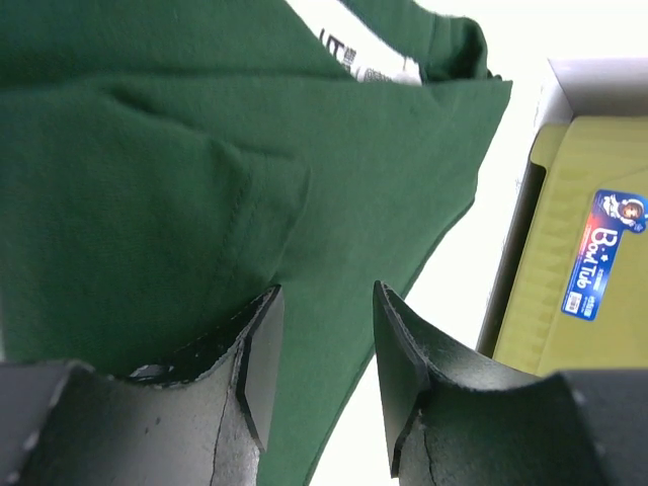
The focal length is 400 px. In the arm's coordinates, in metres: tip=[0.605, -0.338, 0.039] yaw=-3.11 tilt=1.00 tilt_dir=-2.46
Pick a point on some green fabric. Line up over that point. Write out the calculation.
Green fabric: at (153, 152)
Where the gripper would land: (291, 281)
Offset right in the image ≈ -0.054 m
Offset up in the image ≈ 0.057 m
Image right, in the arm's axes = (cos(yaw), sin(yaw)) = (cos(-3.11), sin(-3.11)) = (-1.000, -0.032)
Image up, in the arm's axes = (-sin(yaw), cos(yaw)) = (0.032, -1.000)
Move = offset right · image right + offset up · image up = -0.054 · (-1.000, -0.032) + 0.057 · (0.032, -1.000) = (0.056, -0.055) m
Target = tip + move = (0.605, -0.338) + (0.056, -0.055) = (0.661, -0.393) m
Length of the move = √(0.056² + (-0.055)²) = 0.078 m
Lined up already (within 0.02 m)? 0.078 ≥ 0.02, so no
